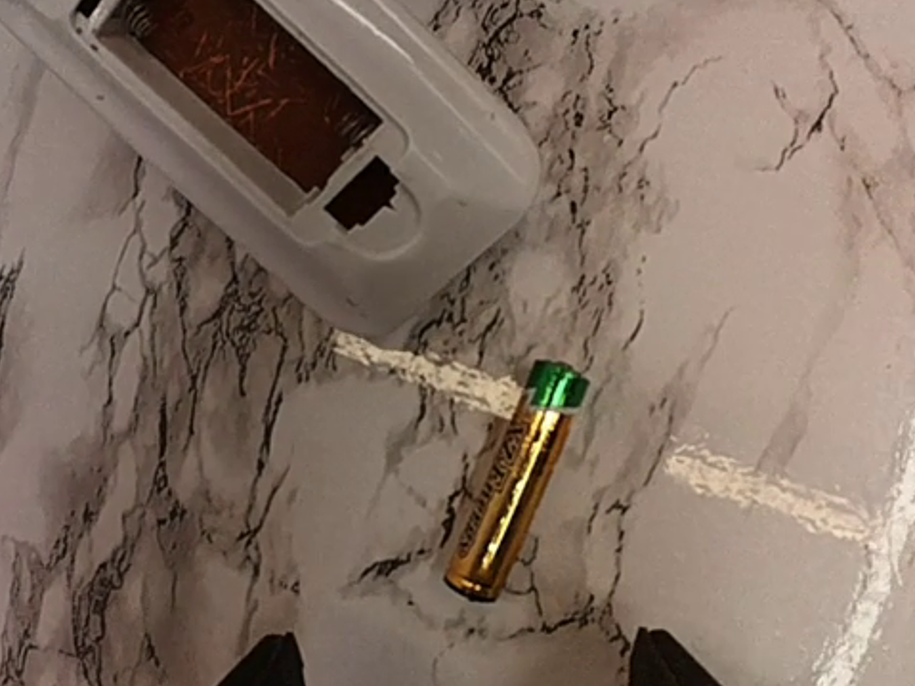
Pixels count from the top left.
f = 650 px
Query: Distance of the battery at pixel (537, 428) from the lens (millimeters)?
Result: 107 mm.
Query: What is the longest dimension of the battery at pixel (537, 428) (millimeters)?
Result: 44 mm.
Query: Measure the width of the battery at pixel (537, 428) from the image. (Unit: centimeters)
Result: 1 cm.
